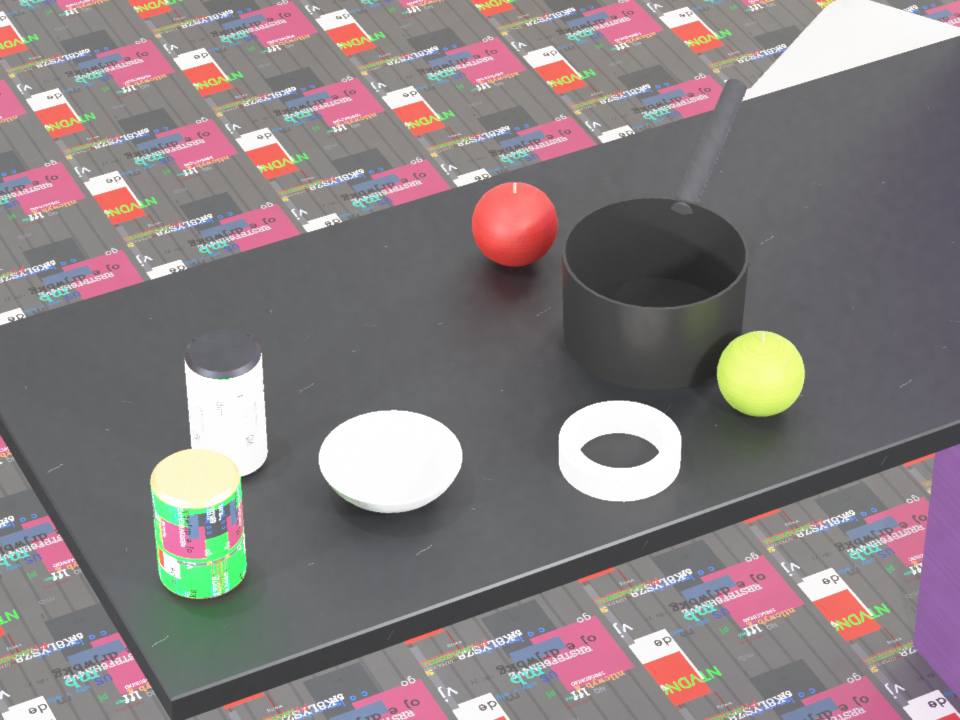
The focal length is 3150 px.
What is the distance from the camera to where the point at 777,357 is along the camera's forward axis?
109.56 inches

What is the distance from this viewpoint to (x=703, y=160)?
9.682 ft

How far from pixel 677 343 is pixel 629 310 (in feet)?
0.188

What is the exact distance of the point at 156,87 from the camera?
486.5cm

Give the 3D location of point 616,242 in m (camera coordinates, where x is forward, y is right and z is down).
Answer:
(2.944, 0.128, -0.110)

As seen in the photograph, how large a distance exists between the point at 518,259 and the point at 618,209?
0.366 ft

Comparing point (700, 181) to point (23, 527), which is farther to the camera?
point (23, 527)

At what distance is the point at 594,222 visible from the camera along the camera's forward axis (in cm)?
291.4

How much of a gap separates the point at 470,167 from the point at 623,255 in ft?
5.767

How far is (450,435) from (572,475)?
0.112 metres

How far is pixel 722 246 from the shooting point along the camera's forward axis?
9.562 feet

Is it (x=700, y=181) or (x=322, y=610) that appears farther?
(x=700, y=181)

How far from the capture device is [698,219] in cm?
292.1

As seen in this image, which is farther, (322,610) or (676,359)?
(676,359)

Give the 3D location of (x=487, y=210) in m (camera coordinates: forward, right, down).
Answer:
(2.959, 0.007, -0.141)

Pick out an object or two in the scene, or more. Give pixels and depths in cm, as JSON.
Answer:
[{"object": "bowl", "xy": [390, 460], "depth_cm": 277.4}]

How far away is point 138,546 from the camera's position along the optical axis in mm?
2695

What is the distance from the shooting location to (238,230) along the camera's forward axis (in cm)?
457.9
